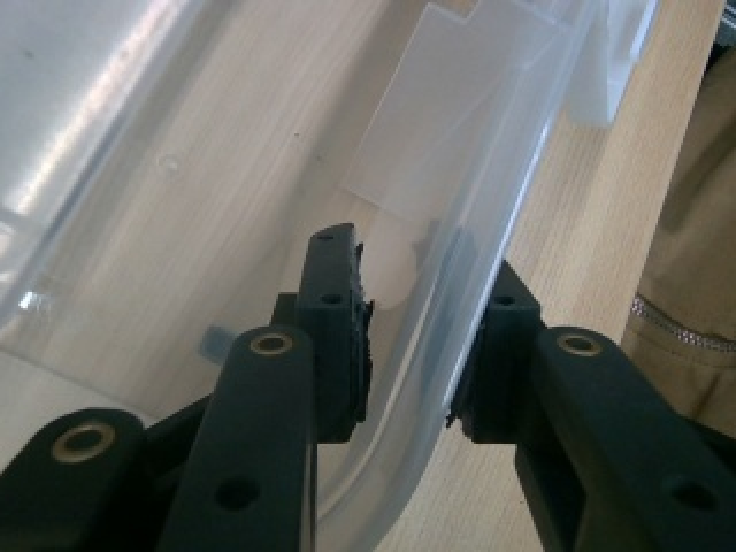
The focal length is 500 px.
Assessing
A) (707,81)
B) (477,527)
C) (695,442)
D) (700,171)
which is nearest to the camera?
(695,442)

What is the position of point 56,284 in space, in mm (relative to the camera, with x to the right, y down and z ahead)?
(-95, 2, 149)

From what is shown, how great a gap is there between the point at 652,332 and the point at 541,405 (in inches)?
6.62

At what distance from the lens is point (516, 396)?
0.086 meters

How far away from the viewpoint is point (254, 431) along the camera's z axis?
0.060 metres

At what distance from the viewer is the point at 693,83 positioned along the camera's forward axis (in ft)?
0.690

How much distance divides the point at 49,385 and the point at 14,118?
0.084 meters

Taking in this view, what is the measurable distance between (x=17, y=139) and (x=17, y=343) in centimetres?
6.4

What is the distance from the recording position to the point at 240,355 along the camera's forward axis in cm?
7.4

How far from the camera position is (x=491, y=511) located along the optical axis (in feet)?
0.544

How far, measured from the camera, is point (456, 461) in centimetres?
16.6

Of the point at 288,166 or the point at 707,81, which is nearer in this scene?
the point at 288,166

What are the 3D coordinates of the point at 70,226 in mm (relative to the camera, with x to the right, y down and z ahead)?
(-92, -15, 152)

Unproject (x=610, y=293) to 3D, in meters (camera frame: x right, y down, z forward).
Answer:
(0.090, 0.006, 0.188)

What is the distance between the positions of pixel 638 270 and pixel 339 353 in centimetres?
15.3

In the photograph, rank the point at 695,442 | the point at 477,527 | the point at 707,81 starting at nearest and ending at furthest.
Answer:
the point at 695,442 → the point at 477,527 → the point at 707,81

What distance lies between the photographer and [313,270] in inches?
3.73

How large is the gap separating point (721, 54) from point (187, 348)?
0.329m

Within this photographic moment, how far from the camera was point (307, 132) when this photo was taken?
0.565 feet

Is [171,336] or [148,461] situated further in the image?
[171,336]

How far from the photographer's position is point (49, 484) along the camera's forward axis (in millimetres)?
53

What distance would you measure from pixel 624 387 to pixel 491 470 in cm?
11.3

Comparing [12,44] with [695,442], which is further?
[12,44]
